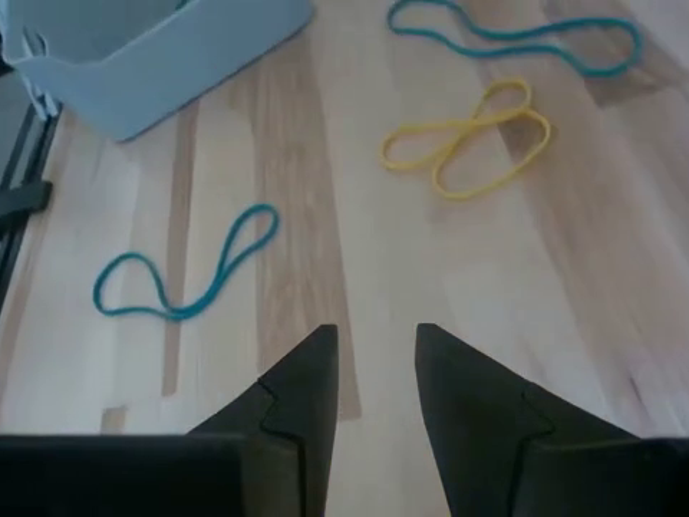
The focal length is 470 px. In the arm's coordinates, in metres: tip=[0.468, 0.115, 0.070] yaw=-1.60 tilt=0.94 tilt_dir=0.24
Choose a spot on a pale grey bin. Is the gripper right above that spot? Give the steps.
Pale grey bin: pixel (122, 56)
Where the gripper would land: (436, 416)
Error right in the picture ~ -0.158 m
Error up in the picture ~ 0.213 m
Picture right, in the arm's axes = (cos(yaw), sin(yaw)) = (cos(-1.60), sin(-1.60)) = (-0.029, -1.000)
Picture up, in the arm's axes = (-sin(yaw), cos(yaw)) = (1.000, -0.029)
Move = error right * picture right + error up * picture up = -0.158 * (-0.029, -1.000) + 0.213 * (1.000, -0.029) = (0.218, 0.152) m
Target = tip + move = (0.468, 0.115) + (0.218, 0.152) = (0.686, 0.267) m
Length of the move = sqrt(0.218**2 + 0.152**2) = 0.266 m
Lined up (within 0.02 m)? 0.266 >= 0.02, so no
